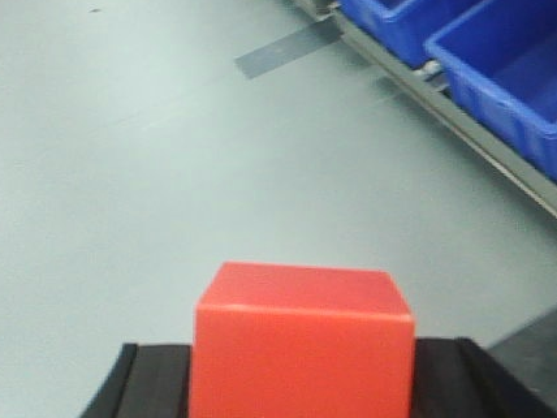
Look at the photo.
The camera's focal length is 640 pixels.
For point <164, 296> versus the bright red cube @ <302, 408>, closer to the camera is the bright red cube @ <302, 408>.
The distance from the camera to point <353, 121> is 1.45 m.
The estimated depth of point <17, 348> from the camera is 1.27 m.
From where the picture was taken, point <423, 400> is about 0.10 m away.
Of point <237, 294> and point <135, 245>, the shallower in depth is point <237, 294>.
From the lens, point <11, 110> is about 1.91 m away.
